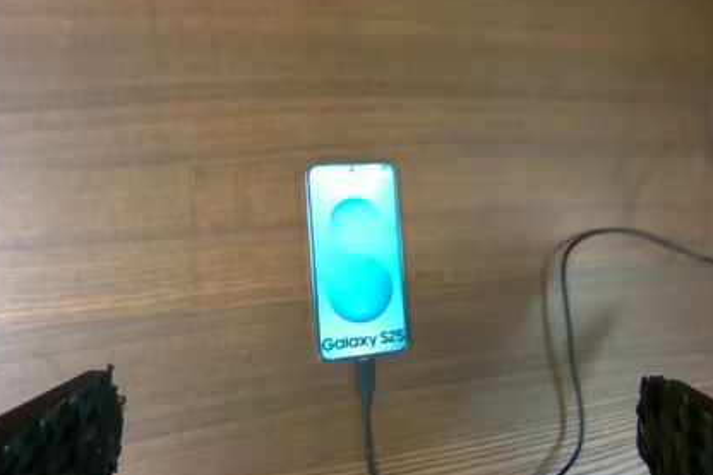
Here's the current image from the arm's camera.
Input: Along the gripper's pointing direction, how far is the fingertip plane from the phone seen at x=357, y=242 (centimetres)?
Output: Approx. 29.8 cm.
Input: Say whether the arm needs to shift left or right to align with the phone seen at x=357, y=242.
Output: Pretty sure it's left.
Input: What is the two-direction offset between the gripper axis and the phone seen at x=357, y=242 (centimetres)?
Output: Go 2.5 cm left and 13.9 cm down.
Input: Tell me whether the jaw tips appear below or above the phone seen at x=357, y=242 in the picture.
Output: In the picture, the jaw tips are below the phone seen at x=357, y=242.
